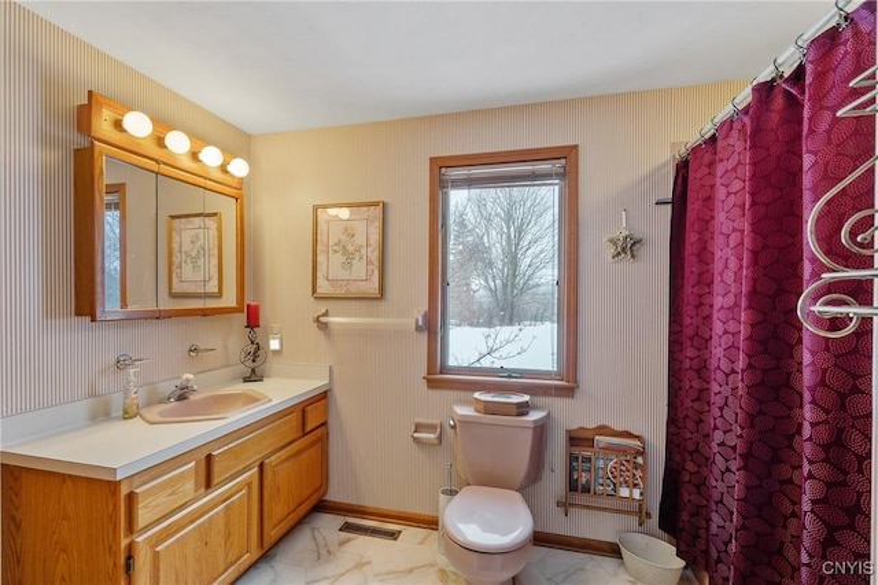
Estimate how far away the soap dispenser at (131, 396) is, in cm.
179.7
